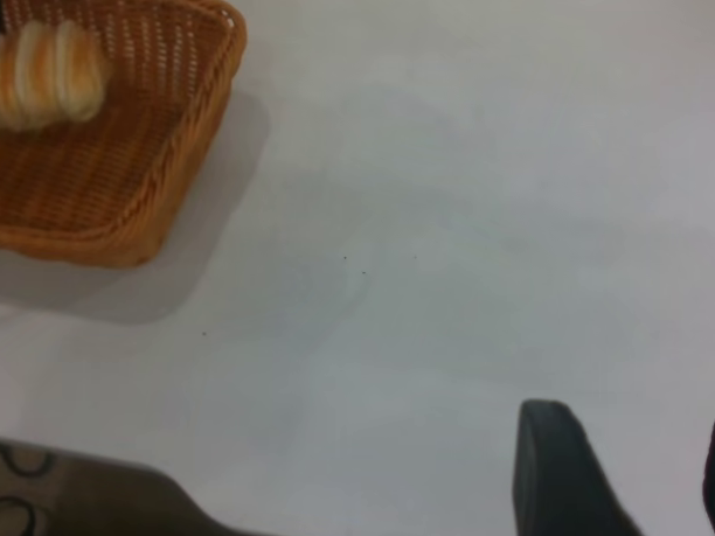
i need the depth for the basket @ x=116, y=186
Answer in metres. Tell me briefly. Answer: From the viewpoint of this photo, the basket @ x=116, y=186 is 0.489 metres away.
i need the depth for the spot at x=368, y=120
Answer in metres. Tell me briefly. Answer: From the viewpoint of this photo, the spot at x=368, y=120 is 0.528 metres away.
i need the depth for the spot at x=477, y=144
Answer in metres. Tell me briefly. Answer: From the viewpoint of this photo, the spot at x=477, y=144 is 0.518 metres away.
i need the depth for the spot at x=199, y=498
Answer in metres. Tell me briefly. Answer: From the viewpoint of this photo, the spot at x=199, y=498 is 0.400 metres away.
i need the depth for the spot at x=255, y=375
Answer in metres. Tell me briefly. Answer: From the viewpoint of this photo, the spot at x=255, y=375 is 0.434 metres away.
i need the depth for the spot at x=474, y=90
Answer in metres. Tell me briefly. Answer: From the viewpoint of this photo, the spot at x=474, y=90 is 0.542 metres away.
